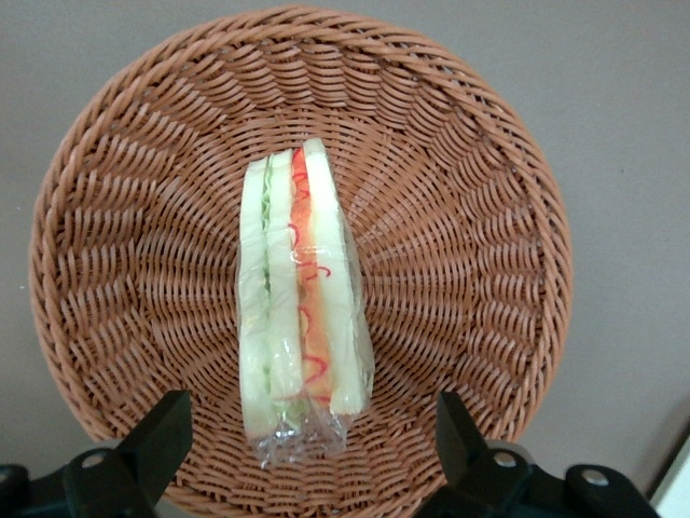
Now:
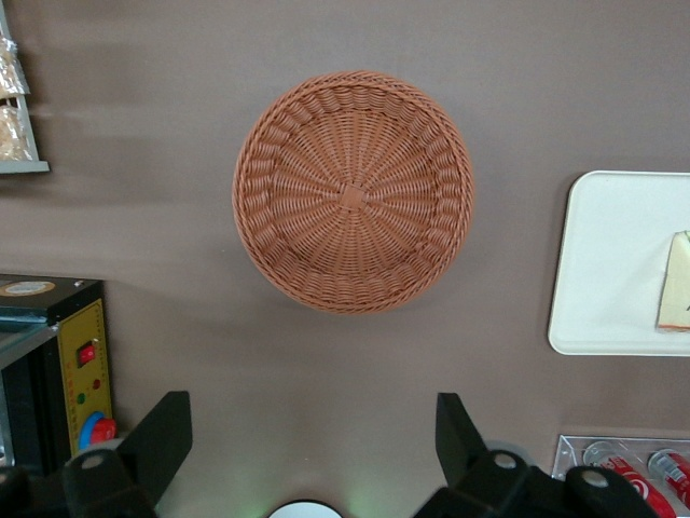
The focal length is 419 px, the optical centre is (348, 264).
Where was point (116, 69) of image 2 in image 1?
out of view
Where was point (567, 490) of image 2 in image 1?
on the gripper
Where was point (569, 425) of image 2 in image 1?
out of view
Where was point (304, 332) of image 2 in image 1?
hidden
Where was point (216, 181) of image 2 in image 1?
[50, 151]
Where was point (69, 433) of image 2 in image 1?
out of view
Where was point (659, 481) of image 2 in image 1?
out of view
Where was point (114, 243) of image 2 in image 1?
out of view
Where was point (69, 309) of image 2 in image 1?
out of view
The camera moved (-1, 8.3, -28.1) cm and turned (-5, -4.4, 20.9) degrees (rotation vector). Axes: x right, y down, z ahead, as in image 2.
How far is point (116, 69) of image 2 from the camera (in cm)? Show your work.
Same point in image 1: out of view, so can't triangulate
Estimated depth ≈ 51.6 cm
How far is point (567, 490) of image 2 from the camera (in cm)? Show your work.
Same point in image 1: it moves with the camera, so can't triangulate
Estimated depth ≈ 9.6 cm
